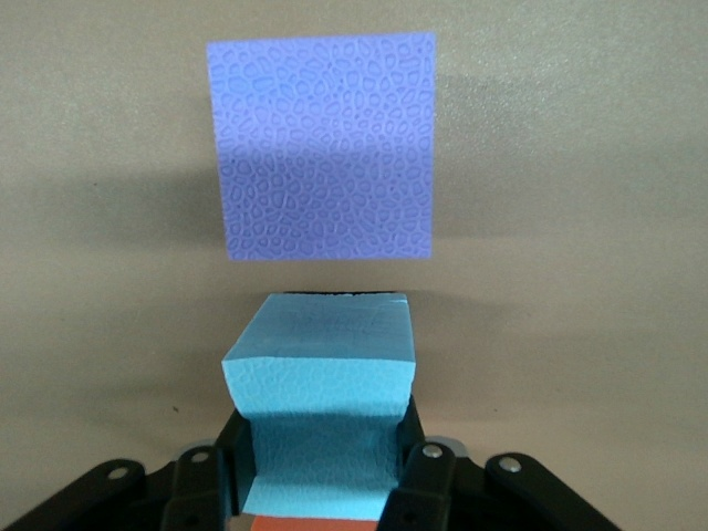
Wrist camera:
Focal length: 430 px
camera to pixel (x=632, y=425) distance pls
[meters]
Around 0.200 m
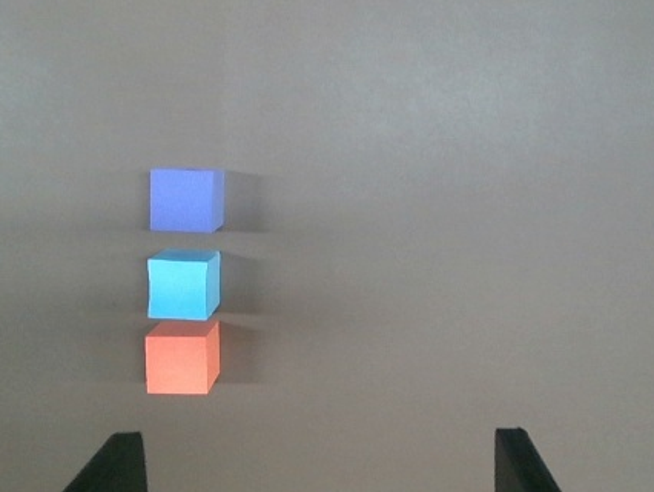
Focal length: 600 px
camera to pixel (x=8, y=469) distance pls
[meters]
Around 0.705 m
